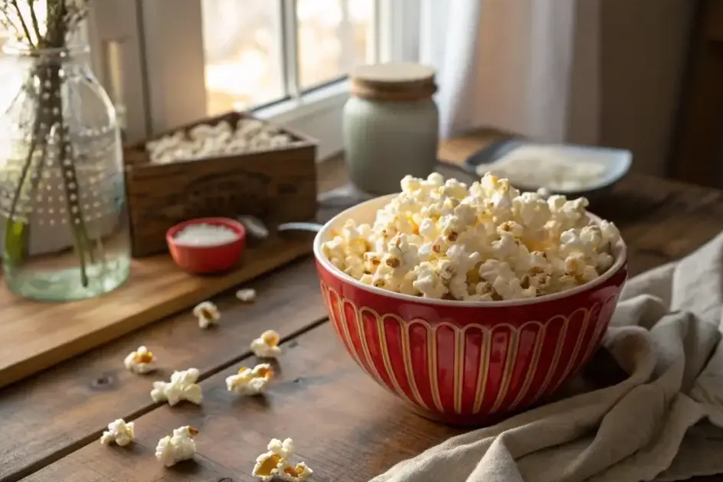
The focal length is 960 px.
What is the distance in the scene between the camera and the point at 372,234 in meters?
0.83

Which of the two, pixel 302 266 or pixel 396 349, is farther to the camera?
pixel 302 266

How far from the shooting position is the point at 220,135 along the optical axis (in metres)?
1.23

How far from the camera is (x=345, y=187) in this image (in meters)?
1.40

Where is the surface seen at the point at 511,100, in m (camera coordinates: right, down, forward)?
(0.26, -0.24, 1.64)

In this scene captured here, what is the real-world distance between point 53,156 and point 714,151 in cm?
163

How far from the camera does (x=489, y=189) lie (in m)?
0.83

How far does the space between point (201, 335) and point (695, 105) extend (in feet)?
4.97

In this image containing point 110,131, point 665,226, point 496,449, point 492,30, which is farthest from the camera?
point 492,30

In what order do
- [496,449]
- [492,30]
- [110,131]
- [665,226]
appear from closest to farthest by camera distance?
[496,449] → [110,131] → [665,226] → [492,30]

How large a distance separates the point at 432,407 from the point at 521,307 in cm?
14

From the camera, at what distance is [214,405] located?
88 cm

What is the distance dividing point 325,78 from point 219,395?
0.86 m

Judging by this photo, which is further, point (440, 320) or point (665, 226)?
point (665, 226)

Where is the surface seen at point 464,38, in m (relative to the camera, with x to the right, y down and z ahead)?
(0.17, -0.32, 1.54)

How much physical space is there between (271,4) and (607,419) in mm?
950

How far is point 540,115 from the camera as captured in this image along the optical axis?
64.6 inches

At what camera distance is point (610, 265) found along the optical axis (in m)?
0.81

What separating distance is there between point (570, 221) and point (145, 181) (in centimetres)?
53

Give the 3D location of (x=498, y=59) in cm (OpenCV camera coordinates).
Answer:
(23, -31, 164)

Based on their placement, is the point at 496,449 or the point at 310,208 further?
the point at 310,208

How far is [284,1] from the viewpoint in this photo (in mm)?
1507

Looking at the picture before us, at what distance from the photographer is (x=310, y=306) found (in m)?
1.07
